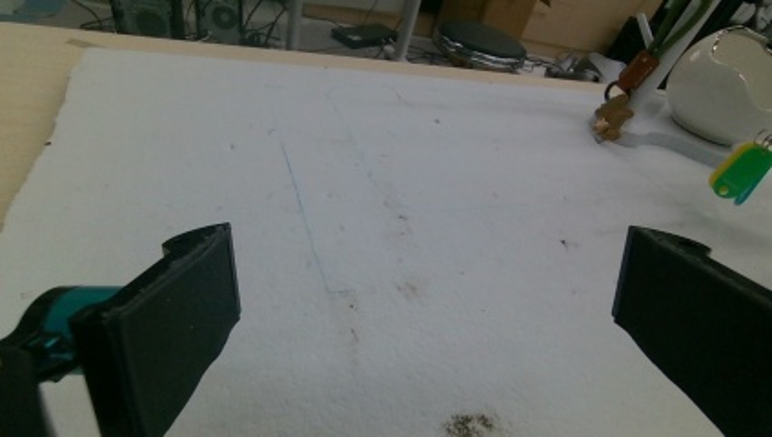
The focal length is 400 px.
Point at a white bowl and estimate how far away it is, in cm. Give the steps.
Position in the image: (720, 82)
Edge pixels: (719, 33), (719, 142)
Apparent size = 142 - 33 = 109 px
Actual size ≈ 12.3 cm
Depth = focal length * actual size / apparent size = 400 * 12.3 / 109 = 45.1 cm
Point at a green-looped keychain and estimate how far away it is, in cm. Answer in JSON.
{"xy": [738, 175], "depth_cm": 31.4}
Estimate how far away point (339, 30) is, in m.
2.152
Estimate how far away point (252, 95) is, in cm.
31.6
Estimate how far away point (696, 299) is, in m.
0.070
